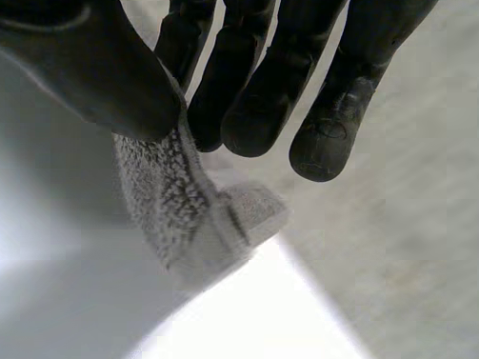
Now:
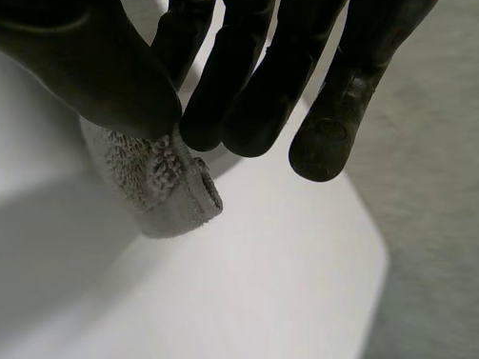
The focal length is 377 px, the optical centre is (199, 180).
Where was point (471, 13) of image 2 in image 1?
[458, 163]
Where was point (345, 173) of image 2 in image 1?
[355, 341]
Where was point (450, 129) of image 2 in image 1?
[469, 285]
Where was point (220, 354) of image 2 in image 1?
out of view
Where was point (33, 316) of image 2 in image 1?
out of view
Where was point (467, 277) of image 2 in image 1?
out of view
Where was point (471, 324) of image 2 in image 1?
out of view
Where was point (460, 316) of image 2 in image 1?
out of view
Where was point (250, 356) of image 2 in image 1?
out of view
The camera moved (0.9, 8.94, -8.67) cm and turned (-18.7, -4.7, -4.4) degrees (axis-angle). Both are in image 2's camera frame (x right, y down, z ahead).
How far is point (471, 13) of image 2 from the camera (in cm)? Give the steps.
Same point in image 1: (458, 163)
Lens distortion: small
Corrected for the turn = (458, 163) rotated by (18.7, 4.7, 4.4) degrees = (531, 52)
Parallax in x = 531 − 471 = 60 px
Pixels from centre = 531 − 199 = 332 px
Depth = (focal length × move right − pixels from centre × move ahead) / parallax = (377 × 0.9 − 332 × (-8.67)) / 60 = (339.3 − (-2878.44)) / 60 = 3217.74 / 60 = 53.6 cm
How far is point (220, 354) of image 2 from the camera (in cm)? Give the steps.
Same point in image 1: out of view, so can't triangulate
Depth ≈ 32.1 cm
